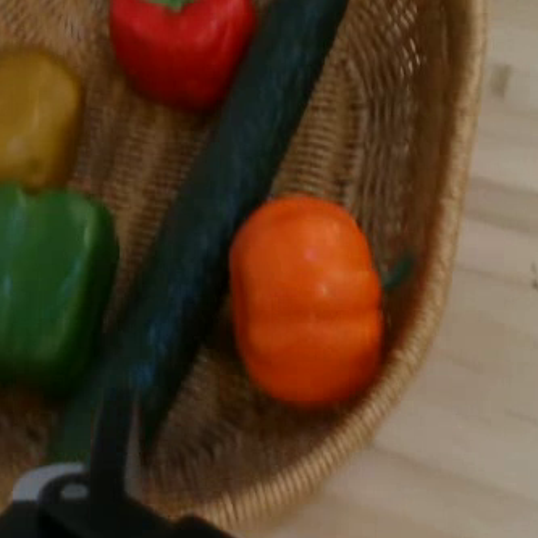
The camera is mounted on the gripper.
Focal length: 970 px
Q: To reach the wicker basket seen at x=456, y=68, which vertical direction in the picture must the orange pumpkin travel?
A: Up
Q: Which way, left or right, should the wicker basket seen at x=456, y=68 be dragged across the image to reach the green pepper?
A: Left
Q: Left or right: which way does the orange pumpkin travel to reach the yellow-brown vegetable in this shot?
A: Left
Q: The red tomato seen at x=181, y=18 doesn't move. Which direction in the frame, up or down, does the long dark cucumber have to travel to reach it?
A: Up
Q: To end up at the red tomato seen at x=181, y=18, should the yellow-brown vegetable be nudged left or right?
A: Right
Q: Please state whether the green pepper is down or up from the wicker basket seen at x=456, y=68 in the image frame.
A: Down
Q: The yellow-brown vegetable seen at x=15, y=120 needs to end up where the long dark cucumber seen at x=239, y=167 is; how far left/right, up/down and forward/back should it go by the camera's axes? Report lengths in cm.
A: 10 centimetres to the right / 2 centimetres down / 2 centimetres back
